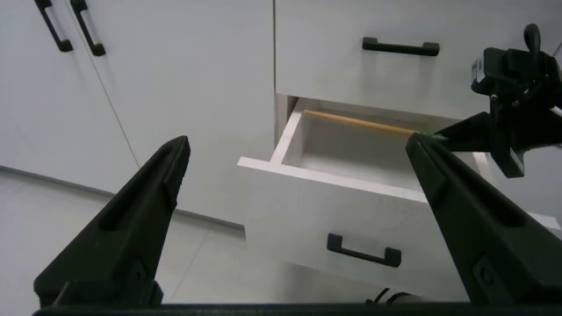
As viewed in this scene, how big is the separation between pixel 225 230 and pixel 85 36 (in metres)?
0.582

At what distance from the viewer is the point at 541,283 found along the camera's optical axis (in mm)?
63

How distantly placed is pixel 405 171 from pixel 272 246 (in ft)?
1.071

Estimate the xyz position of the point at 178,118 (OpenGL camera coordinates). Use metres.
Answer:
(-0.210, 0.089, -0.591)

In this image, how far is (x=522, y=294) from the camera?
68mm

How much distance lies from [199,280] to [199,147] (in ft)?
1.241

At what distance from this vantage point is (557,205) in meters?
0.495

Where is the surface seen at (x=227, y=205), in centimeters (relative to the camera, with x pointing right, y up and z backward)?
(-13.3, -11.4, -73.0)

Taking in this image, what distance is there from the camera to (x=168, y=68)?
522 millimetres

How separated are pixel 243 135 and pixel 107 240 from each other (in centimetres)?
50.4

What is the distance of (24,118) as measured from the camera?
748 millimetres

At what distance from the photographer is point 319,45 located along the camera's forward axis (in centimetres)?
42.8

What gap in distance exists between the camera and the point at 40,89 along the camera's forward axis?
0.660 metres

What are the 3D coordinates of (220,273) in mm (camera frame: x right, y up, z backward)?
(-161, -305, -774)

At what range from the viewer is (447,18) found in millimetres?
367

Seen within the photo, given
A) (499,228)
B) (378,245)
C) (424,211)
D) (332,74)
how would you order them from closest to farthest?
1. (499,228)
2. (424,211)
3. (378,245)
4. (332,74)

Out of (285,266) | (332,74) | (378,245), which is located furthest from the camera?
(285,266)

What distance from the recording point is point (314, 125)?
69.4cm

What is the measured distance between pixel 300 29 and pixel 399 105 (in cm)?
19.5

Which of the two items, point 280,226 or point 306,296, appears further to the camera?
point 306,296

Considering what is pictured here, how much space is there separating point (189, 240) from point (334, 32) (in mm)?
690

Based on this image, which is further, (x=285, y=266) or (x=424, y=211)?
(x=285, y=266)

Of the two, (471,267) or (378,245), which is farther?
(378,245)
